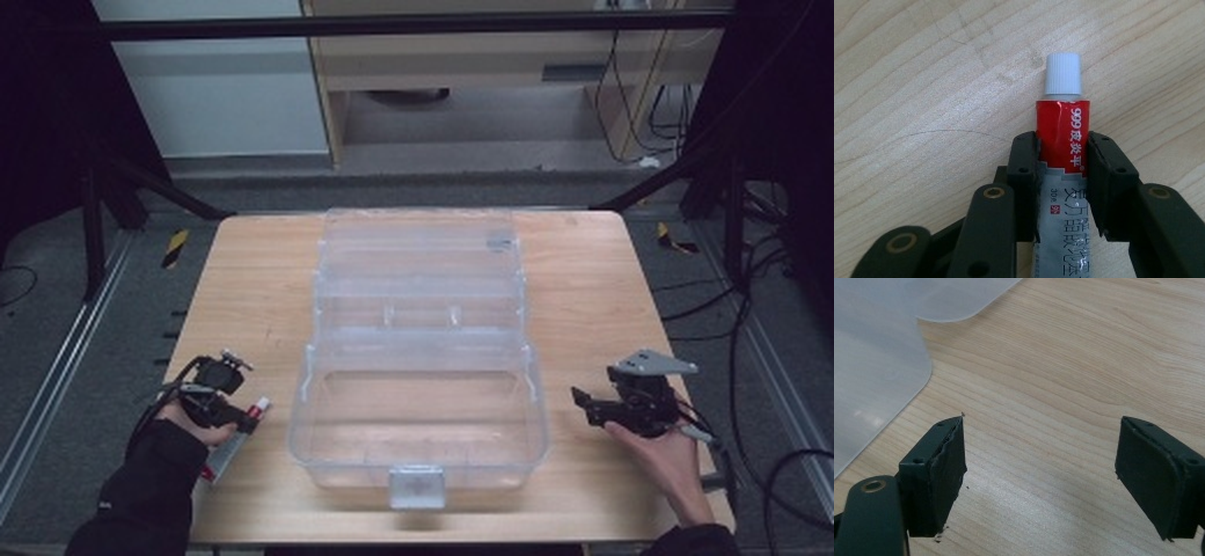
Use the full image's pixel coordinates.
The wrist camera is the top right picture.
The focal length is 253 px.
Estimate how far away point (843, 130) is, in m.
0.112
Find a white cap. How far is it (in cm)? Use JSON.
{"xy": [1062, 73], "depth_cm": 8.9}
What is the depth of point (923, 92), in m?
0.112
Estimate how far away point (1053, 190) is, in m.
0.090
